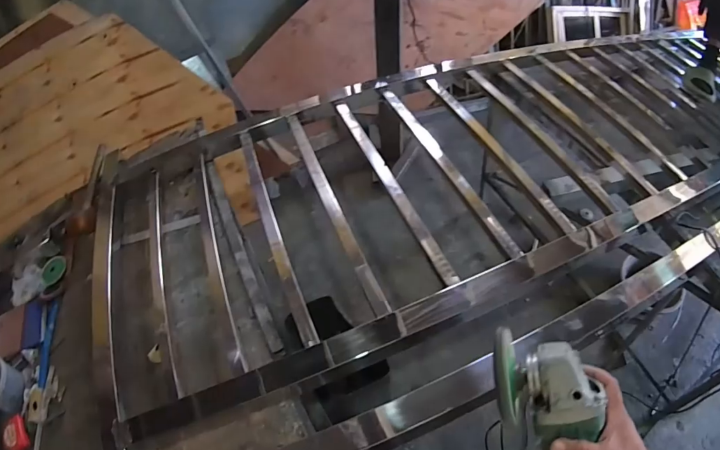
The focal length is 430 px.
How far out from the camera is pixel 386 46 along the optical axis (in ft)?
4.863

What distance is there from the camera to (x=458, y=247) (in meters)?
1.622

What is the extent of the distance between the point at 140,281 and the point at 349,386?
0.633 m

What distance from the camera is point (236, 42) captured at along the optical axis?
1.732m

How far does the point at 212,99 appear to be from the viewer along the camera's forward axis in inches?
67.28

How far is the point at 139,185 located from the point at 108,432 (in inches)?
25.48

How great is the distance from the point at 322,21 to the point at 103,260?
1374mm

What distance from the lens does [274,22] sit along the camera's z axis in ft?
5.635

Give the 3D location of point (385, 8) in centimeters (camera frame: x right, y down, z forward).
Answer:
(6.4, -76.0, 137.5)

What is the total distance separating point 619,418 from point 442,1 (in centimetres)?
201.8

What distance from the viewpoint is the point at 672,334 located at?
1269 mm

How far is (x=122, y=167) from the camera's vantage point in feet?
3.484

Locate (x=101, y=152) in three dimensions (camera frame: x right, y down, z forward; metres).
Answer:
(-0.738, -0.214, 1.048)

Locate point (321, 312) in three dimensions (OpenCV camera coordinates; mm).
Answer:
(-117, 258, 1271)

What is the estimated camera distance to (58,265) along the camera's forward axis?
880mm

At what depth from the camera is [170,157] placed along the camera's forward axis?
1.114 metres
